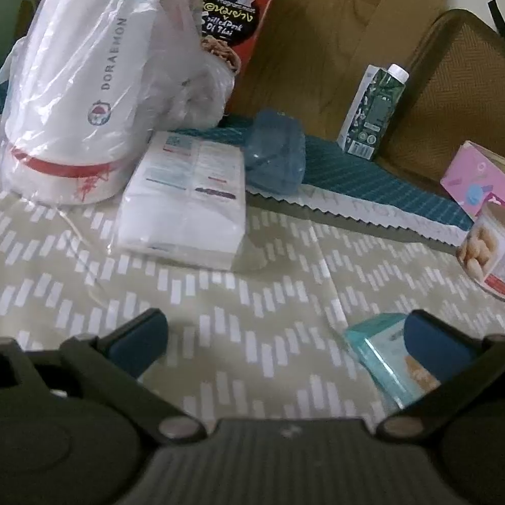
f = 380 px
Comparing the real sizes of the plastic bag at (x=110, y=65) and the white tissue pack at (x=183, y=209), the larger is the plastic bag.
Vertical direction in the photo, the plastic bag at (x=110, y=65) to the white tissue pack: down.
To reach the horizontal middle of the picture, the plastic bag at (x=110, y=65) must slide right.
